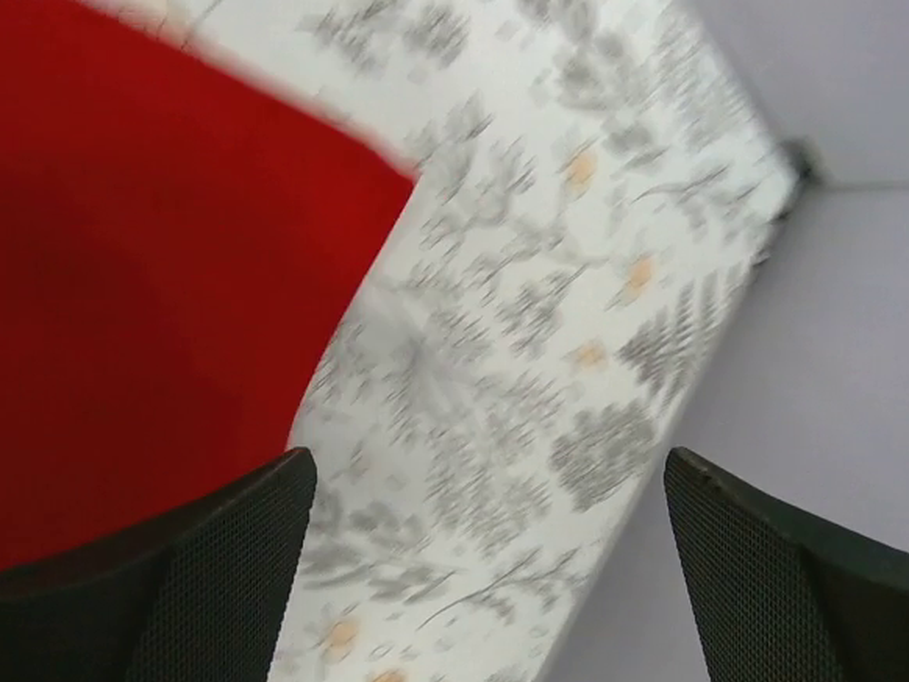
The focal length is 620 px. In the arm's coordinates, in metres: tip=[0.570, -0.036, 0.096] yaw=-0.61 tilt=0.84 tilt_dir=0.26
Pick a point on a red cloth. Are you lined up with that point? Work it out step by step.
Red cloth: pixel (189, 230)
Where the gripper would land if it went straight down: (357, 388)
Gap right in the picture ≈ -0.048 m
Gap up in the picture ≈ 0.054 m
Picture right, in the arm's axes = (cos(yaw), sin(yaw)) = (cos(-0.61), sin(-0.61)) = (0.820, -0.573)
Picture up, in the arm's axes = (-sin(yaw), cos(yaw)) = (0.573, 0.820)
Move = gap right × picture right + gap up × picture up = -0.048 × (0.820, -0.573) + 0.054 × (0.573, 0.820) = (-0.008, 0.072) m
New position = tip + move = (0.570, -0.036) + (-0.008, 0.072) = (0.562, 0.036) m
Length of the move = √((-0.008)² + 0.072²) = 0.072 m
Lined up (within 0.02 m)? 0.072 ≥ 0.02, so no
